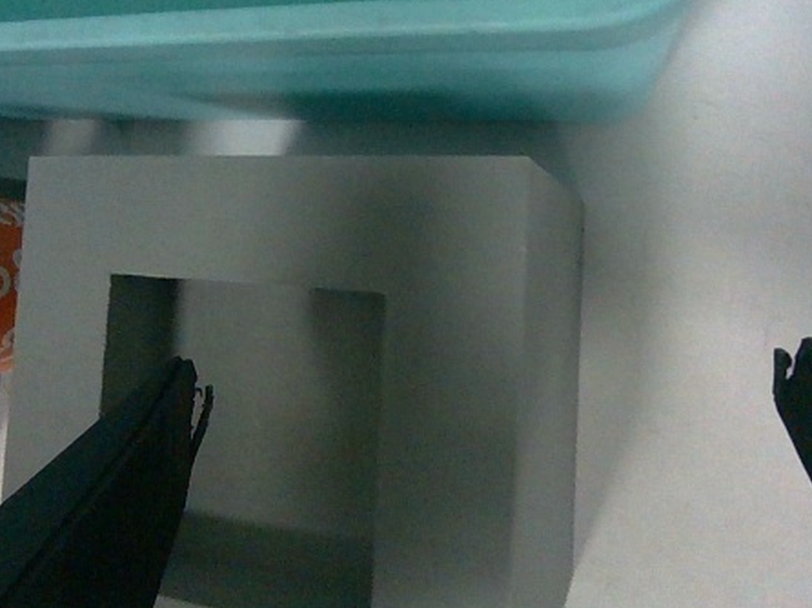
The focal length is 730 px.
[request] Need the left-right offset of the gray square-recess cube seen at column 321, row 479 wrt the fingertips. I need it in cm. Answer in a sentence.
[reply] The horizontal offset in the image from the tool tip to the gray square-recess cube seen at column 321, row 479 is 2.2 centimeters to the left.
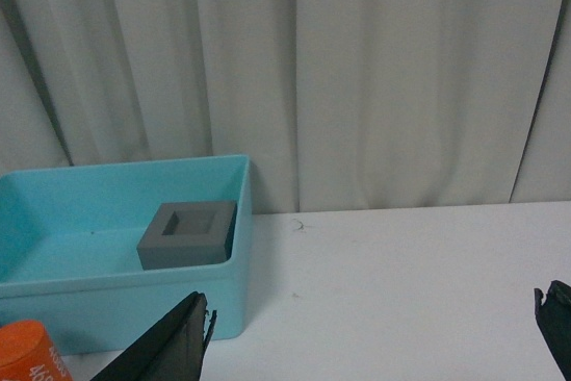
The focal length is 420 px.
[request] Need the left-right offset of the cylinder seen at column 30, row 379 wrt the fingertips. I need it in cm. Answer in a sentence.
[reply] The horizontal offset in the image from the tool tip to the cylinder seen at column 30, row 379 is 23.7 centimeters to the left.
